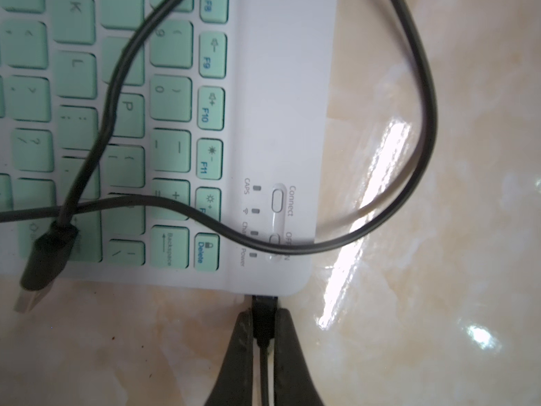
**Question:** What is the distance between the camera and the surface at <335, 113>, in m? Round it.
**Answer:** 0.09

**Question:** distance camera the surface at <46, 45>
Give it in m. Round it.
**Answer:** 0.08

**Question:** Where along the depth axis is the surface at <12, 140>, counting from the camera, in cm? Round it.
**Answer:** 8

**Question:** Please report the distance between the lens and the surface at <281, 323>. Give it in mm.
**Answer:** 85

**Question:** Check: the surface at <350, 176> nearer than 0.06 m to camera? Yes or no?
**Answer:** No.

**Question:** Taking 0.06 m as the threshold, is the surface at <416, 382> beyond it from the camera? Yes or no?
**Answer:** Yes.

